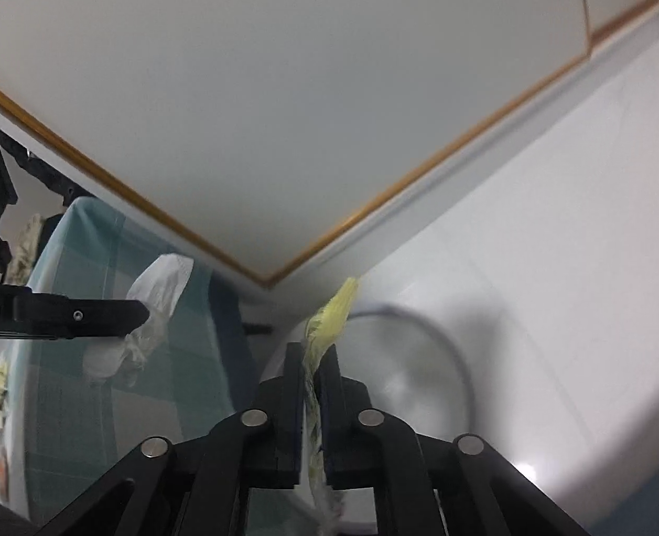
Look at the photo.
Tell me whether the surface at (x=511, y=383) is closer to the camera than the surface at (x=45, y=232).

yep

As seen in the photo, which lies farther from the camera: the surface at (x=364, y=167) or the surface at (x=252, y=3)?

surface at (x=364, y=167)

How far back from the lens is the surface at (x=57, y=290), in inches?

8.9

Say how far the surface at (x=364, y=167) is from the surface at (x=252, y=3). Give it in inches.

10.1

